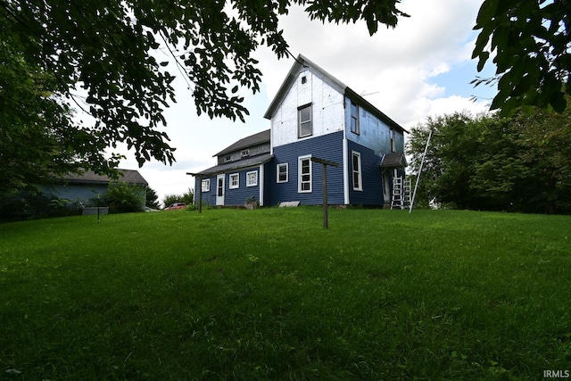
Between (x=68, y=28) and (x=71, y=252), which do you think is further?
(x=71, y=252)

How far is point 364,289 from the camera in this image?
300cm

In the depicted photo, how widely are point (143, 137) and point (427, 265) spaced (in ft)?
14.0

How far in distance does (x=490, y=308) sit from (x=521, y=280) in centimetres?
105

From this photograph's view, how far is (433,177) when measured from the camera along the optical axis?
2189cm

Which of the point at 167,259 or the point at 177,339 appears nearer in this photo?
the point at 177,339

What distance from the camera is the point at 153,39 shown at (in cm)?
309

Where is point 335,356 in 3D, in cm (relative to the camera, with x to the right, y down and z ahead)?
(39, 130, 198)

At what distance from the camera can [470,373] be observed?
179cm

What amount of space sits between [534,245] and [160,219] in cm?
1139

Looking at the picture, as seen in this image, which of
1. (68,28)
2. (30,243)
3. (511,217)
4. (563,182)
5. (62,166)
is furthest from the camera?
(563,182)

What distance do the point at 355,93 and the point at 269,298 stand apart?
13.6 metres

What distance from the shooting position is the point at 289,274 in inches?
140

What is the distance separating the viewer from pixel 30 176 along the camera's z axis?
12398mm

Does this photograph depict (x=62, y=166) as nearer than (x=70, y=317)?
No

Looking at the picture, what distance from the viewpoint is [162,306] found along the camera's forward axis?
108 inches

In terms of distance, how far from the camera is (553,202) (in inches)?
664

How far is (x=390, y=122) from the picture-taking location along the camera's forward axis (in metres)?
18.1

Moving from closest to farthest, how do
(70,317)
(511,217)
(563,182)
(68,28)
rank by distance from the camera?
(68,28), (70,317), (511,217), (563,182)

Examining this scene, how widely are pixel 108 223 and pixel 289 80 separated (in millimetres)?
12404

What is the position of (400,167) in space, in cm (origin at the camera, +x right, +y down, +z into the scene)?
(728, -147, 1605)

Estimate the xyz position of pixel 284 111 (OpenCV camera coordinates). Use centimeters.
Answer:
(-9, -510, 1623)

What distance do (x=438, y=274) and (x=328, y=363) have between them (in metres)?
2.27
